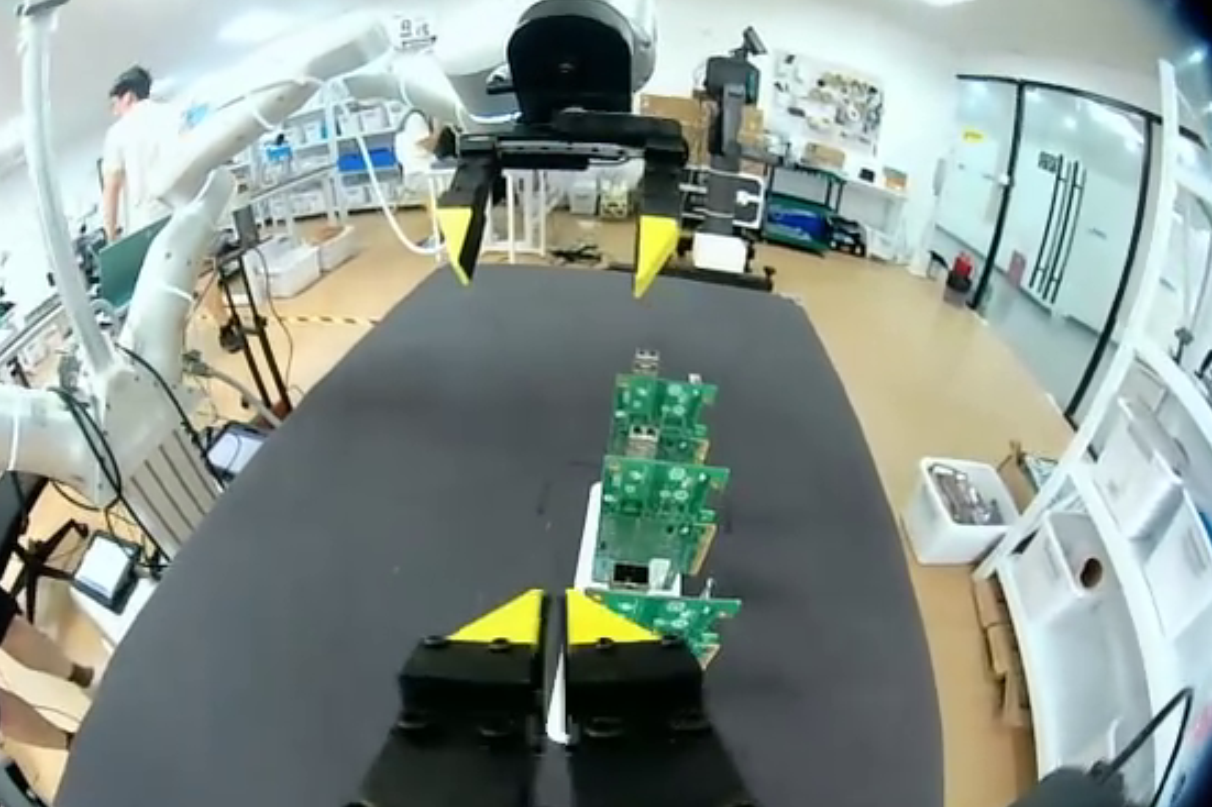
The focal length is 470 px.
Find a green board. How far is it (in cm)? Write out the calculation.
Location: (660, 407)
Opposite edges: (612, 412), (701, 422)
Apparent size = √((701 - 612)² + (422 - 412)²) = 90 px
Real size ≈ 6.1 cm
Depth = focal length × real size / apparent size = 470 × 6.1 / 90 = 31.9 cm
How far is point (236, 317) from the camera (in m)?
1.42
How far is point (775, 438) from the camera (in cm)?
47.1
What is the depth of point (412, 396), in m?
0.52
